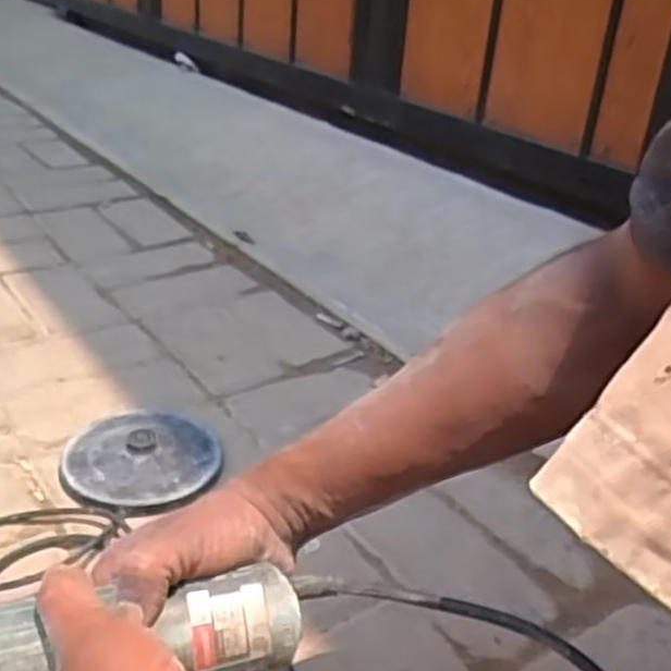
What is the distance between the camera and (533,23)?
3.423ft

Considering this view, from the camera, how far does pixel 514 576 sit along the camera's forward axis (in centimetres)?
67.1

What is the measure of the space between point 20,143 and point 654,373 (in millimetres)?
1547

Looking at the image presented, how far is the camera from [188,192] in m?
1.365

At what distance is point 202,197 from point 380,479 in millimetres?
999

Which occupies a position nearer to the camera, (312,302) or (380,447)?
(380,447)

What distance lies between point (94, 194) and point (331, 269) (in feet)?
1.583

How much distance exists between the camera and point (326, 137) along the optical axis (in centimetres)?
144.5

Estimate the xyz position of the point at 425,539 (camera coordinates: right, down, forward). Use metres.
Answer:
(0.079, 0.178, 0.692)

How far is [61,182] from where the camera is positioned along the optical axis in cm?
137.3

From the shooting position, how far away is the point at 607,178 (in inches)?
42.13

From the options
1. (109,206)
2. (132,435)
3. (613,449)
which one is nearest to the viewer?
(613,449)

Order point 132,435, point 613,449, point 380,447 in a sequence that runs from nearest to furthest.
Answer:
point 613,449, point 380,447, point 132,435

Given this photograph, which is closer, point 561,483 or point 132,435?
point 561,483

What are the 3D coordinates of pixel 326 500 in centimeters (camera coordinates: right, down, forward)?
(-0.5, 9.0, 43.3)

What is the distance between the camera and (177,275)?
1.127 m

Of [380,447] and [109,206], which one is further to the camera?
[109,206]

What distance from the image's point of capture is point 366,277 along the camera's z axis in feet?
3.511

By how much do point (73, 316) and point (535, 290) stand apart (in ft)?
2.389

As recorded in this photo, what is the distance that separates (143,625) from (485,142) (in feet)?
3.230

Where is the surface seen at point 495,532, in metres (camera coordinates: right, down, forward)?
(0.142, 0.175, 0.707)

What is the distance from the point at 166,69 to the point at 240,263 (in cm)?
84.0

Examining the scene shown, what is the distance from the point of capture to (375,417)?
0.430m
